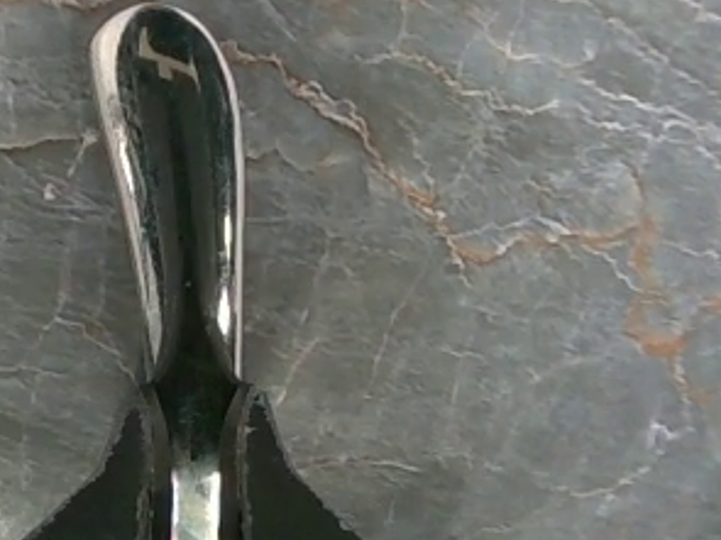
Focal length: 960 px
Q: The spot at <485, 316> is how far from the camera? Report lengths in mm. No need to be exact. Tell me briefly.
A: That's 172 mm.
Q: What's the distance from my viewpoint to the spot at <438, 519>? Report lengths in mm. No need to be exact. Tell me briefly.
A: Depth: 181 mm.
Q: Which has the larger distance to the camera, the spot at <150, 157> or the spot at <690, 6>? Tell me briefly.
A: The spot at <690, 6> is more distant.
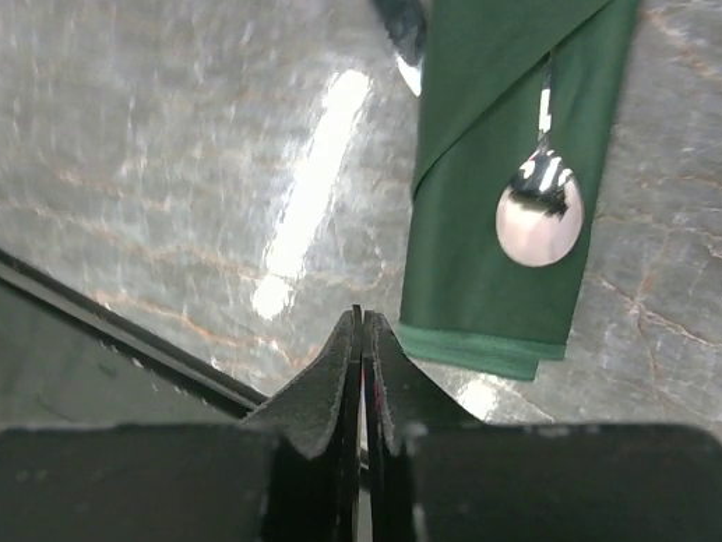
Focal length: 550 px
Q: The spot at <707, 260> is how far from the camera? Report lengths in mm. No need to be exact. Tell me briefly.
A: That's 242 mm.
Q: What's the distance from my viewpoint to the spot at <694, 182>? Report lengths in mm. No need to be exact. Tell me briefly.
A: Depth: 236 mm.
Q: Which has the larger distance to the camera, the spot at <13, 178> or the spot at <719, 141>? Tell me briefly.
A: The spot at <13, 178> is more distant.
